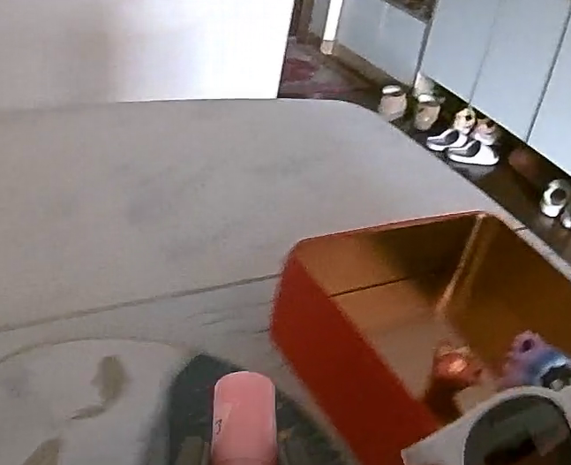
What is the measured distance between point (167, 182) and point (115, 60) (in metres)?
0.846

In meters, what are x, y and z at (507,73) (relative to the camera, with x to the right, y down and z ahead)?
(0.842, -0.609, 2.369)

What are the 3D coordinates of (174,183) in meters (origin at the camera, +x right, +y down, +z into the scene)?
(-0.090, -0.041, 0.537)

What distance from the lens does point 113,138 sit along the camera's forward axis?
0.581m

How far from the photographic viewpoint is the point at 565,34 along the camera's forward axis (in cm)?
209.5

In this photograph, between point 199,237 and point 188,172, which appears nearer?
point 199,237

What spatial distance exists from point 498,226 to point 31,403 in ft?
1.098

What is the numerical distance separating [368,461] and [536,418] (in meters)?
0.171

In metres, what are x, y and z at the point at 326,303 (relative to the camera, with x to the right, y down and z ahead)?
(0.022, 0.038, 0.352)

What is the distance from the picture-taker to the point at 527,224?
7.335 feet

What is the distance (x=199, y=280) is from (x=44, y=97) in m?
0.958

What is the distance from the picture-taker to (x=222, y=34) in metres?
1.380

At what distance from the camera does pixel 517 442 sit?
173 millimetres

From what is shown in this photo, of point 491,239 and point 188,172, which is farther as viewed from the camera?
point 188,172

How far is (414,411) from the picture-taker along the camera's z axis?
0.974ft

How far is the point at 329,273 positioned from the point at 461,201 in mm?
245

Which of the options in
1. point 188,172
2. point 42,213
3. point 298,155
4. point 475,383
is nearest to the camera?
point 475,383

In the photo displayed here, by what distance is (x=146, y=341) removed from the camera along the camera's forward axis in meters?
0.383

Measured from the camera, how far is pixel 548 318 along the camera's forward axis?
0.434 meters

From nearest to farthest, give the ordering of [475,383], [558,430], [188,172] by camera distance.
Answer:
[558,430]
[475,383]
[188,172]

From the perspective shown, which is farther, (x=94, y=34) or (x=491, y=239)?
(x=94, y=34)

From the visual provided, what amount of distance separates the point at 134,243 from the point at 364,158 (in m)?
0.270

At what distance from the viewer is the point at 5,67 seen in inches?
45.96
